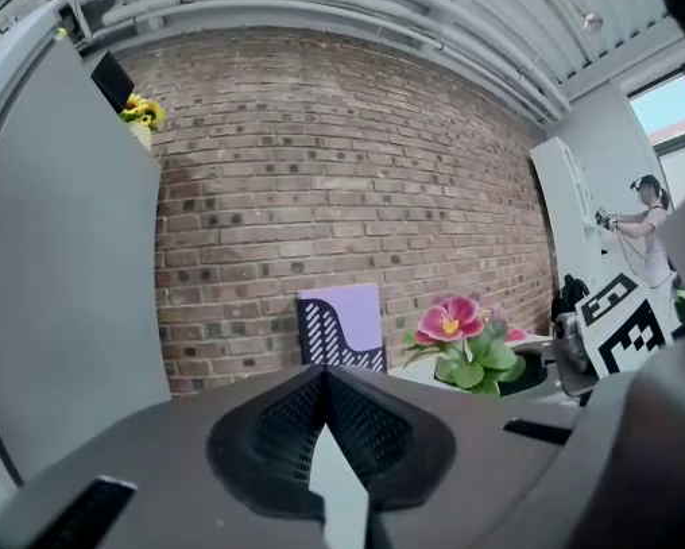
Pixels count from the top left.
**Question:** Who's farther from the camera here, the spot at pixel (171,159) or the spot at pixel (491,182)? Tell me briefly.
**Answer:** The spot at pixel (491,182) is farther.

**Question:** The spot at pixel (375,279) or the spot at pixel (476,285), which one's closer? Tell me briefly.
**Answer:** Pretty sure it's the spot at pixel (375,279).

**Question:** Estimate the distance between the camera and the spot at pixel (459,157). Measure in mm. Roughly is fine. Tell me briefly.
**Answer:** Approximately 933 millimetres.

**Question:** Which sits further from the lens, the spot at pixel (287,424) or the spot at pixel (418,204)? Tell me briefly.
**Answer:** The more distant is the spot at pixel (418,204).

